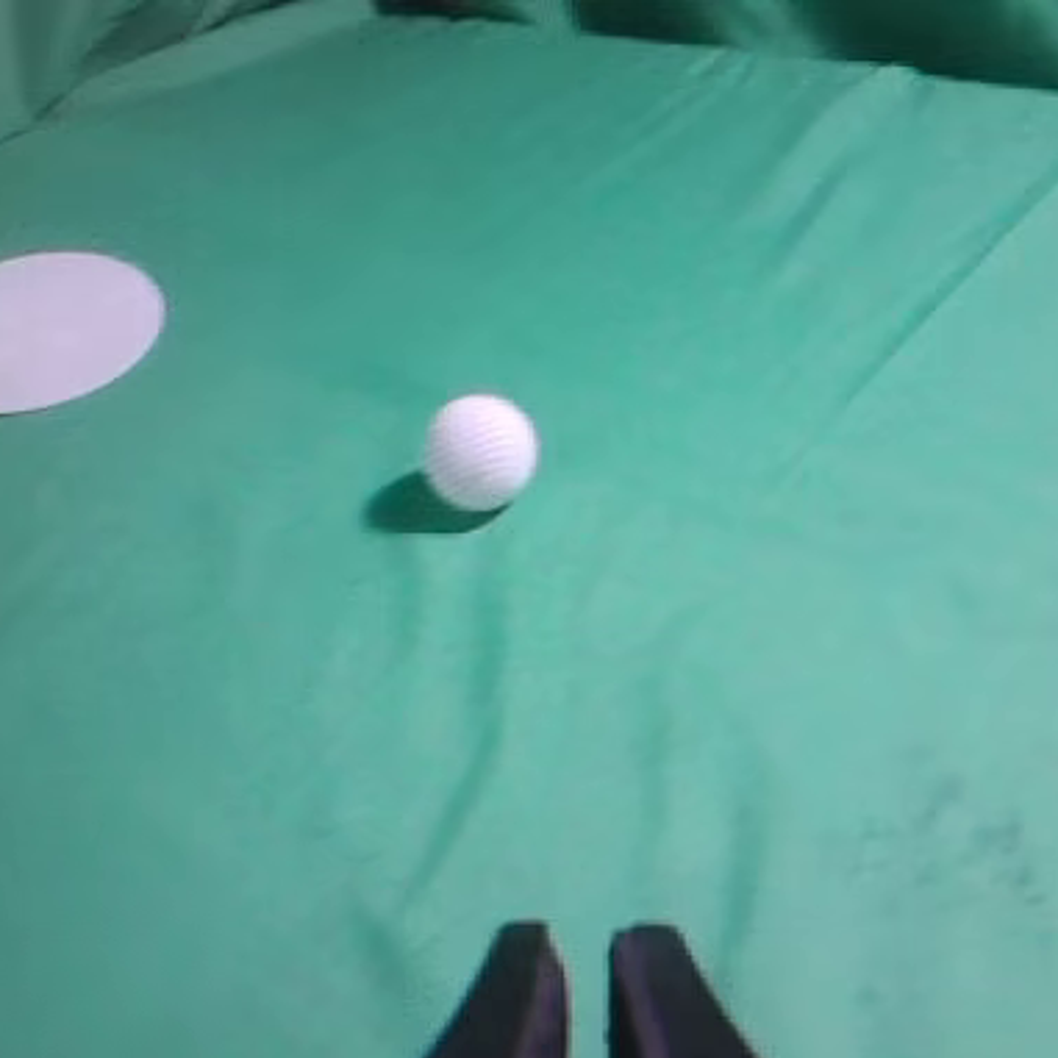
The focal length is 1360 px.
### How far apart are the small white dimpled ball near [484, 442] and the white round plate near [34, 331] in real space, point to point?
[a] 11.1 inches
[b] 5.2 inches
a

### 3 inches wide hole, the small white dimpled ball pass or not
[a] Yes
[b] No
a

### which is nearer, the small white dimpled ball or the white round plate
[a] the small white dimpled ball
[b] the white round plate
a

